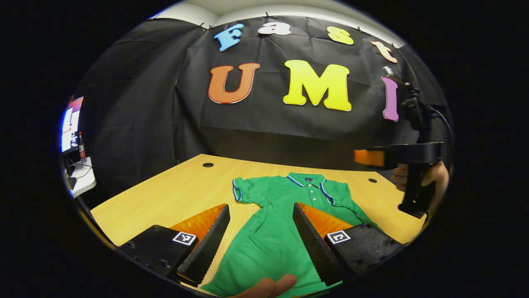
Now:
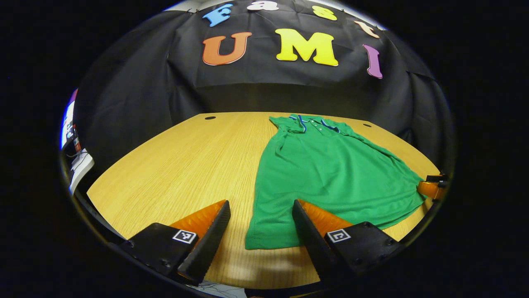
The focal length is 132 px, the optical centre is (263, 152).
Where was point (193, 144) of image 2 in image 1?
[181, 202]
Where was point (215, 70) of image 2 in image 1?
[219, 109]
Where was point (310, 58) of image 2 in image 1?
[320, 102]
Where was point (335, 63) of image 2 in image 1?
[348, 108]
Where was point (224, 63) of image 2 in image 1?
[228, 102]
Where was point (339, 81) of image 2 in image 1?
[350, 131]
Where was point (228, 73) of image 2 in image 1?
[232, 115]
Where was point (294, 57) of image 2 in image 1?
[302, 100]
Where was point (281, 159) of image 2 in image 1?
[252, 243]
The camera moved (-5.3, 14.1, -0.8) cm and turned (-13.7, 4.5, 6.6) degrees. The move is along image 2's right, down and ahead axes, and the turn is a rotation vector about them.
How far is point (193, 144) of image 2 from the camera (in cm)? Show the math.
In image 1: (181, 202)
Lens distortion: too large to triangulate
Depth by eye: about 31.7 cm
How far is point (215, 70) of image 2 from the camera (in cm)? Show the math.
In image 1: (219, 109)
Lens distortion: too large to triangulate
Depth by eye: about 54.5 cm
